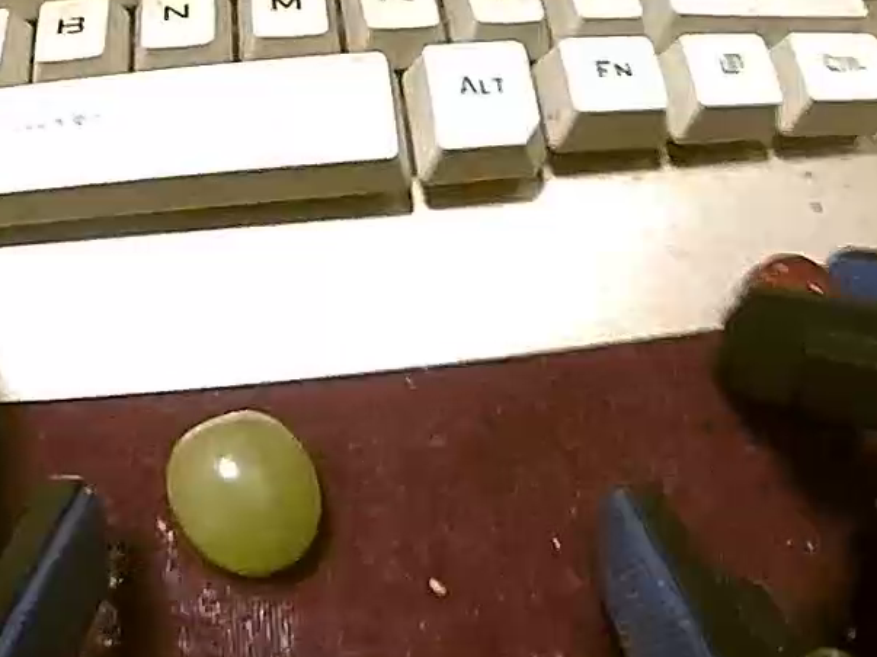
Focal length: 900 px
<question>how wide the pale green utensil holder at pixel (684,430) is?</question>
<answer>This photo doesn't show any pale green utensil holder.</answer>
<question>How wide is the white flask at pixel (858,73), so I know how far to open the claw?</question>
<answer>I can't answer that: there isn't a white flask in the photo.</answer>
